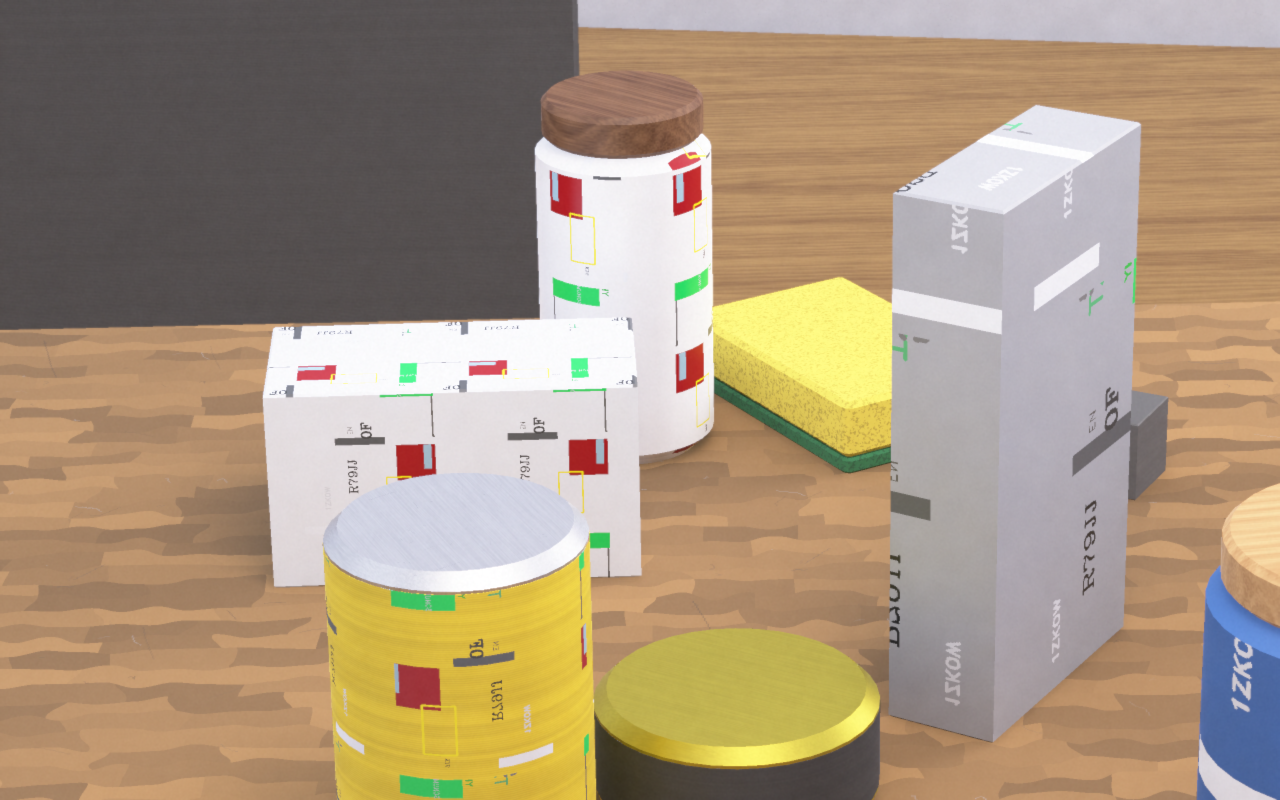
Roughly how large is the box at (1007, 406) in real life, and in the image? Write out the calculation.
Real span: about 19.1 cm
Opposite edges: (996, 738), (1018, 116)
Apparent span = sqrt((1018 - 996)^2 + (738 - 116)^2) = 622 px
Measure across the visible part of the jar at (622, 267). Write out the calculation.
Real span: about 6.1 cm
Opposite edges: (539, 268), (711, 266)
Apparent span = sqrt((711 - 539)^2 + (268 - 266)^2) = 172 px
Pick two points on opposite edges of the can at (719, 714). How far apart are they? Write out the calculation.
Real span: about 8.3 cm
Opposite edges: (594, 714), (879, 714)
Apparent span = 879 - 594 = 285 px
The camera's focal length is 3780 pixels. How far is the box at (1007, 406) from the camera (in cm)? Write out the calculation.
Distance from the camera = focal length * real span / apparent span = 3780 * 19.1 / 622 = 116.1 cm
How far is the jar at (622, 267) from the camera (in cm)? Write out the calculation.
Distance from the camera = focal length * real span / apparent span = 3780 * 6.1 / 172 = 134.1 cm
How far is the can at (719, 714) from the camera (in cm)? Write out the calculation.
Distance from the camera = focal length * real span / apparent span = 3780 * 8.3 / 285 = 110.1 cm
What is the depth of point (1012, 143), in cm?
114.4
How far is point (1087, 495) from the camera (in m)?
1.181
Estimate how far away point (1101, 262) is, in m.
1.155
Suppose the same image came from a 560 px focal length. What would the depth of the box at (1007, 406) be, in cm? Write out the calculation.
Distance from the camera = focal length * real span / apparent span = 560 * 19.1 / 622 = 17.2 cm
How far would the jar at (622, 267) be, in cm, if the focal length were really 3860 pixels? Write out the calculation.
Distance from the camera = focal length * real span / apparent span = 3860 * 6.1 / 172 = 136.9 cm
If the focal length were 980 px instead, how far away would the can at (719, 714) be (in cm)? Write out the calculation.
Distance from the camera = focal length * real span / apparent span = 980 * 8.3 / 285 = 28.5 cm
